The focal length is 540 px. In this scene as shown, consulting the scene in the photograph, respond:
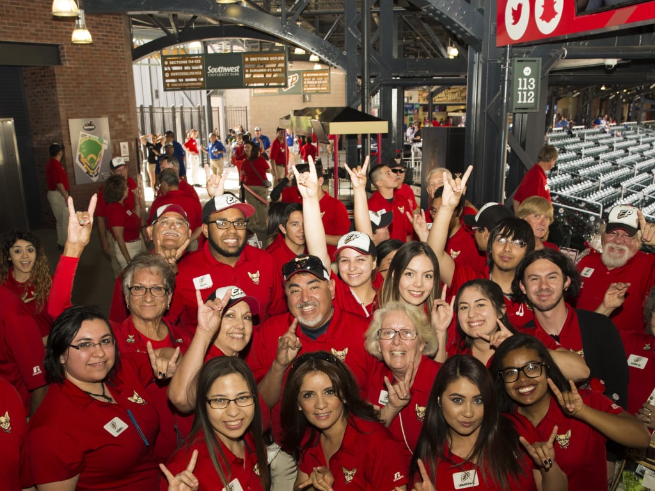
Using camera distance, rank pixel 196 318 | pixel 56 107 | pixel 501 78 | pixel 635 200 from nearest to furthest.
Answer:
pixel 196 318, pixel 501 78, pixel 56 107, pixel 635 200

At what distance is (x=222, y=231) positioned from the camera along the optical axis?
410cm

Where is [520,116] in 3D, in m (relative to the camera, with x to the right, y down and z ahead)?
(2.63, -1.77, 7.40)

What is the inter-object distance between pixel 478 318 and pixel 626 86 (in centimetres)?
2145

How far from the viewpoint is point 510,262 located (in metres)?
3.81

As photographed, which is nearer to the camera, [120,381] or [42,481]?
[42,481]

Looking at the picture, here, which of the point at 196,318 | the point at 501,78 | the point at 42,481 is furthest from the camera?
the point at 501,78

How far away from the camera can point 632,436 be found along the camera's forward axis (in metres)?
2.56

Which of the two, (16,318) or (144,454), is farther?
(16,318)

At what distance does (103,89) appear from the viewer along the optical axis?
11879mm

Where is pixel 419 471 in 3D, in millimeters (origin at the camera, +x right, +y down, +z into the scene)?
(422, 1036, 2477)

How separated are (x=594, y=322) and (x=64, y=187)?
370 inches

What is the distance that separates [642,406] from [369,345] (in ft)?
4.85

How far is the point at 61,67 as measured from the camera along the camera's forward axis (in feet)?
36.7

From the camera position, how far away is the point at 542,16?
19.5ft

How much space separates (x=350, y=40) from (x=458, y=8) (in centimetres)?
504

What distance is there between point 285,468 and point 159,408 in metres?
0.83

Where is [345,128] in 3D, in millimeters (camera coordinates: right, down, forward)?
(254, -1721, 7910)

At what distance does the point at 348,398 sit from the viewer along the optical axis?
2648 millimetres

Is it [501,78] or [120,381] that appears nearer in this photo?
[120,381]

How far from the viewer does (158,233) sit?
4341 mm

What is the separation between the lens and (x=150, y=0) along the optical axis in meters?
11.7

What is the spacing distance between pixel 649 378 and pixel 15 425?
3.38m
